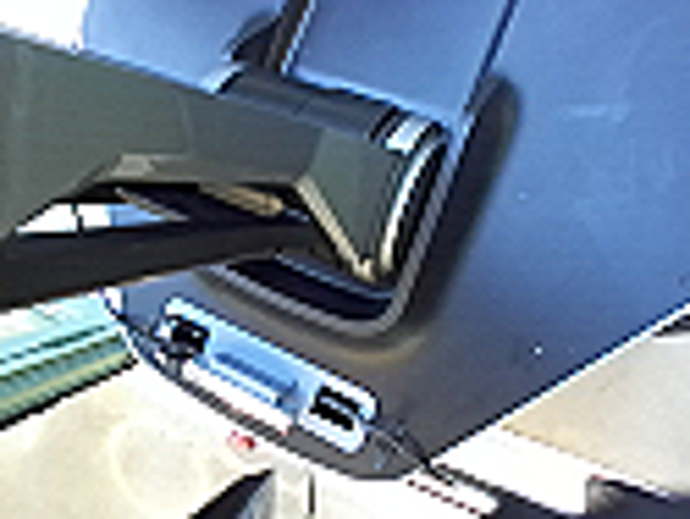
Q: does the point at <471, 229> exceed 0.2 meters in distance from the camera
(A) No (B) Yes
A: B
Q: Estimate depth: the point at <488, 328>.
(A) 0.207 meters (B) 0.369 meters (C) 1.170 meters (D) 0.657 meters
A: B
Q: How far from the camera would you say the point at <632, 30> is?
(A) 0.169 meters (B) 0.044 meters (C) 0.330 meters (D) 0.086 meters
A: C
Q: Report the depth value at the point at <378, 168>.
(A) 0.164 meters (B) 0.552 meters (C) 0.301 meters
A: C
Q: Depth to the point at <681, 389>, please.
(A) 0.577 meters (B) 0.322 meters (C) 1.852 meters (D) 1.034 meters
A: A
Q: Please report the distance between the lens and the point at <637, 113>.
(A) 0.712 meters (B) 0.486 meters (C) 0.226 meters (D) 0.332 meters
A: D
